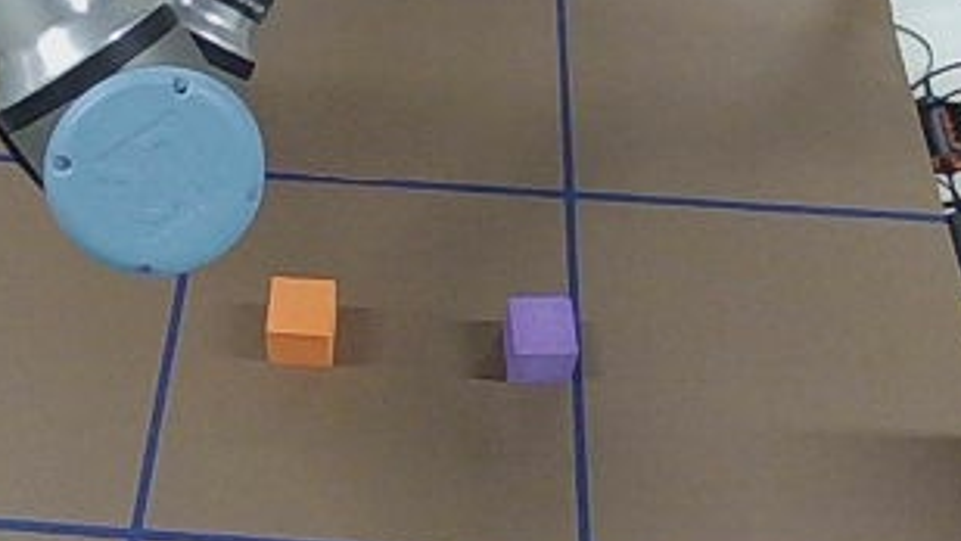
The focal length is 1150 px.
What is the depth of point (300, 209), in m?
1.218
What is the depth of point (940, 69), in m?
1.460
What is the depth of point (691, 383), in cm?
110.4
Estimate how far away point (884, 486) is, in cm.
104.4
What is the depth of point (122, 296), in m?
1.157
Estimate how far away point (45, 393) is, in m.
1.094
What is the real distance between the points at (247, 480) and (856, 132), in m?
0.773
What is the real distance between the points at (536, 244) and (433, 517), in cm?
31.5
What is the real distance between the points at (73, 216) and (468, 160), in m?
0.713
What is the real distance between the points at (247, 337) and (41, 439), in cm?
21.3
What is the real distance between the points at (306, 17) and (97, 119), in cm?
81.8
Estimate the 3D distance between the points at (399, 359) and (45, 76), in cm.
59.7
